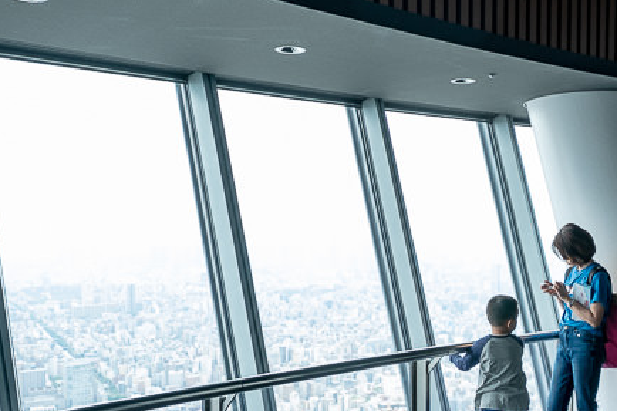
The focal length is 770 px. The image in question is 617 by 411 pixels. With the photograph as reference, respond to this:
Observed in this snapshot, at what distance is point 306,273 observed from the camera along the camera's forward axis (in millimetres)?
5898

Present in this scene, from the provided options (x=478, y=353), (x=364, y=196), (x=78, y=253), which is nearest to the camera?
(x=478, y=353)

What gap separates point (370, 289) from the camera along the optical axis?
20.3 feet

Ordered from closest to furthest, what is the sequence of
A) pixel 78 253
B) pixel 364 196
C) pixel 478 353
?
1. pixel 478 353
2. pixel 78 253
3. pixel 364 196

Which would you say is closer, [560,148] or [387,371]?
[387,371]

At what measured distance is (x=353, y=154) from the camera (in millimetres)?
6413

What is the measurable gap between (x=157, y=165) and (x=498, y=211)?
10.6 ft

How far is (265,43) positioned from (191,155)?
3.96 feet

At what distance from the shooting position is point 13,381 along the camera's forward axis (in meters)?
4.48

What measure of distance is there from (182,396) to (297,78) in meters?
2.88

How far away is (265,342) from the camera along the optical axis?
5499 mm

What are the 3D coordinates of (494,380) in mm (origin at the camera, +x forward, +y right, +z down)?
(4163, 1036, 978)

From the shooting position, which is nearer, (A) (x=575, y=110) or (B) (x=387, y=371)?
(B) (x=387, y=371)

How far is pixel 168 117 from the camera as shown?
559cm

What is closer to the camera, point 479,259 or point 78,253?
point 78,253

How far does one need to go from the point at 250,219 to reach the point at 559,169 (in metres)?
2.40

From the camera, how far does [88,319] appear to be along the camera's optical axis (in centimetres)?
501

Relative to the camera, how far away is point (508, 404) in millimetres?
4096

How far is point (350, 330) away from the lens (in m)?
6.02

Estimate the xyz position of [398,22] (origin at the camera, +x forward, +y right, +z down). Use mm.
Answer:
(4353, 513, -1031)

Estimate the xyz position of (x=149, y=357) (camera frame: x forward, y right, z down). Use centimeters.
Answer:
(515, -103, 100)

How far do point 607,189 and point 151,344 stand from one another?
3445 millimetres

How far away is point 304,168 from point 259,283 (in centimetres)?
104
